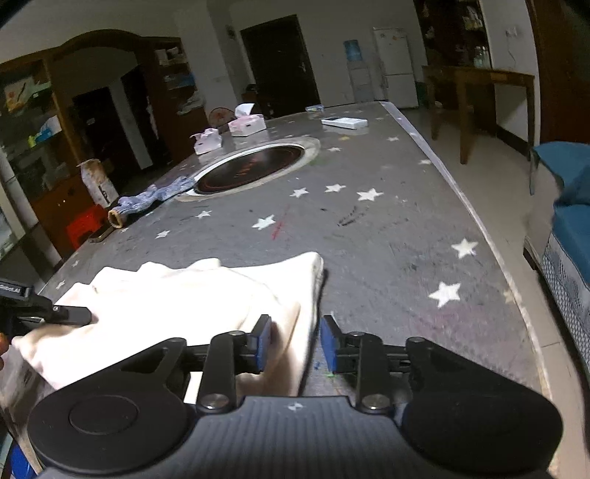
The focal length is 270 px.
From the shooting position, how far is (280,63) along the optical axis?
396.0cm

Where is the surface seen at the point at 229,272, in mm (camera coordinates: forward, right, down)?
(210, -51, 14)

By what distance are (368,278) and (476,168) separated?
2.123m

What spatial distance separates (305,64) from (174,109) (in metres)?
2.374

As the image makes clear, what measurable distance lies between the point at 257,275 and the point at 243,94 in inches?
180.87

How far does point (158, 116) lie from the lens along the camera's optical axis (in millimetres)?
3220

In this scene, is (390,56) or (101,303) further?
(390,56)

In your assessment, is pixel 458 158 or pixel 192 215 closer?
pixel 192 215

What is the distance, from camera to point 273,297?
167 millimetres

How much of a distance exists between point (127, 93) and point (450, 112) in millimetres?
5319

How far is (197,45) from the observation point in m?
3.122

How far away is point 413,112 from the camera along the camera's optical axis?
352.3cm

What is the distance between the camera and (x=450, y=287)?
0.172 metres

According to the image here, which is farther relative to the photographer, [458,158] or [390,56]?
[390,56]

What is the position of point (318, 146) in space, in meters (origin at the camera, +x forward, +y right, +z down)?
(0.519, 0.047, -0.217)

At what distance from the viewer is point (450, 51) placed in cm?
280.7

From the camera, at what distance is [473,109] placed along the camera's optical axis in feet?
8.149

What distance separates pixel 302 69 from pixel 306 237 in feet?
16.174

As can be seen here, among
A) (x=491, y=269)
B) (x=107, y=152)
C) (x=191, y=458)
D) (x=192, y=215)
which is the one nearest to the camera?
(x=191, y=458)

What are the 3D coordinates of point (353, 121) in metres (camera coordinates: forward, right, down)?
(0.585, 0.138, -0.316)

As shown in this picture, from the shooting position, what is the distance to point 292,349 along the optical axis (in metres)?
0.141

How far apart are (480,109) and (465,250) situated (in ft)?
10.952

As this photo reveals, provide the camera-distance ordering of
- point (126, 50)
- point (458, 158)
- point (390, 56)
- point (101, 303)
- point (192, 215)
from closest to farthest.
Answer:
point (101, 303) → point (192, 215) → point (458, 158) → point (126, 50) → point (390, 56)
